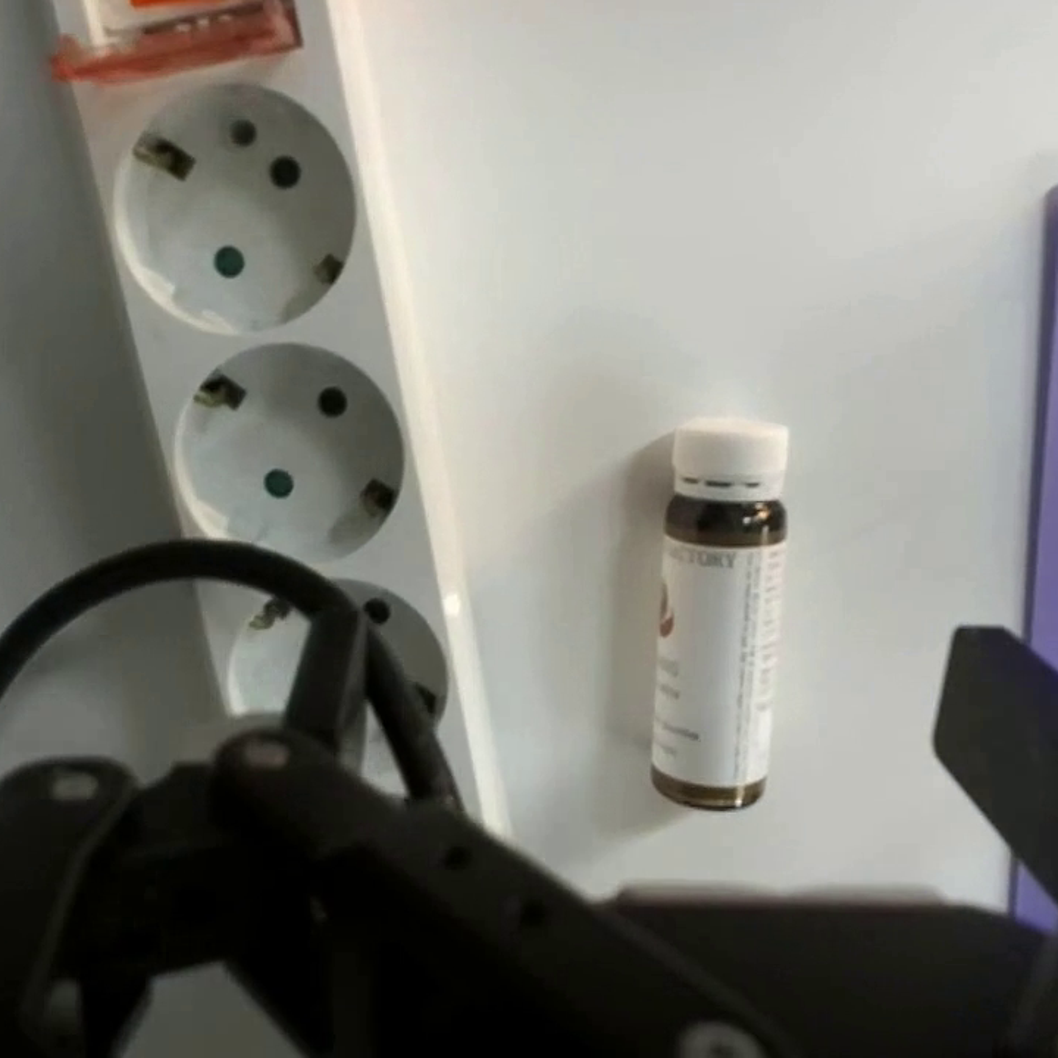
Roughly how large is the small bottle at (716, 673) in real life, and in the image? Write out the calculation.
Real size ≈ 8.0 cm
Edge pixels: (708, 810), (732, 420)
Apparent size = √((732 - 708)² + (810 - 420)²) = 391 px
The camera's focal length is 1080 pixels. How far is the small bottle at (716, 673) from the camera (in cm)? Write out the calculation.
Depth = focal length · real size / apparent size = 1080 · 8.0 / 391 = 22.1 cm
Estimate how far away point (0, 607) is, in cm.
23.8
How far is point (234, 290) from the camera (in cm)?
19.4
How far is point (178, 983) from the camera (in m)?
0.256
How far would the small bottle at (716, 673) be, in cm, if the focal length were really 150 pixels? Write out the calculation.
Depth = focal length · real size / apparent size = 150 · 8.0 / 391 = 3.1 cm
